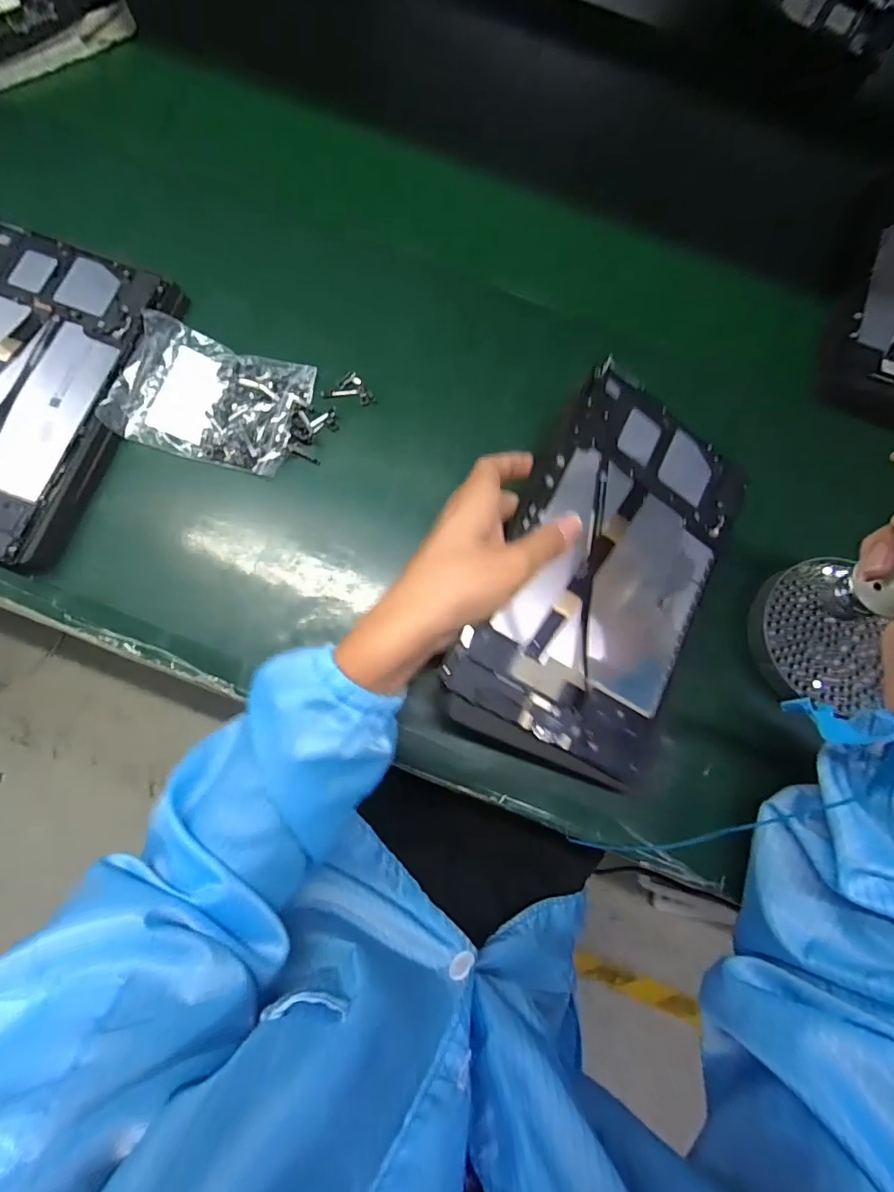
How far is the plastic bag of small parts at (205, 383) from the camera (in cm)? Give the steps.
Edges: (117, 376), (291, 437)
True size ≈ 14.1 cm
Size in the image = sqrt((291 - 117)^2 + (437 - 376)^2) = 184 px
Focal length ≈ 510 px
Distance = focal length * true size / size in the image = 510 * 14.1 / 184 = 39.1 cm
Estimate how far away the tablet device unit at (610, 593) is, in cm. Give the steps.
Edges: (654, 396), (493, 746)
True size ≈ 25.5 cm
Size in the image = sqrt((654 - 493)^2 + (746 - 396)^2) = 385 px
Distance = focal length * true size / size in the image = 510 * 25.5 / 385 = 33.8 cm
